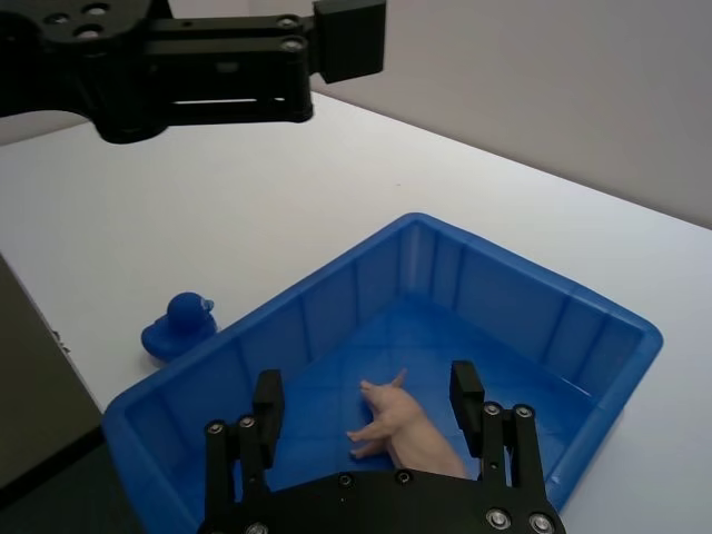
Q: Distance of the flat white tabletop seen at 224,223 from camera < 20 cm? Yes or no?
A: No
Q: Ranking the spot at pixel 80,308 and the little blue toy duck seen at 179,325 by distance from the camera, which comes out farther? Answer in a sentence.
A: Comparing the spot at pixel 80,308 with the little blue toy duck seen at 179,325, the object at greater depth is the spot at pixel 80,308.
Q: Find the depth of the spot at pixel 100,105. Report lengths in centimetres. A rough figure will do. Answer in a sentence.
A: Judging by eye, the spot at pixel 100,105 is 10 cm from the camera.
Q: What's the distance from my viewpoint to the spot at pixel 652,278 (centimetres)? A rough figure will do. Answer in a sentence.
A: The distance from the camera to the spot at pixel 652,278 is 37 cm.
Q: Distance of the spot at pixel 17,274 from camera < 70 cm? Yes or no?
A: Yes
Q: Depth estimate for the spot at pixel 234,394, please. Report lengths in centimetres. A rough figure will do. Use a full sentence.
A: The camera's distance to the spot at pixel 234,394 comes out to 26 cm.
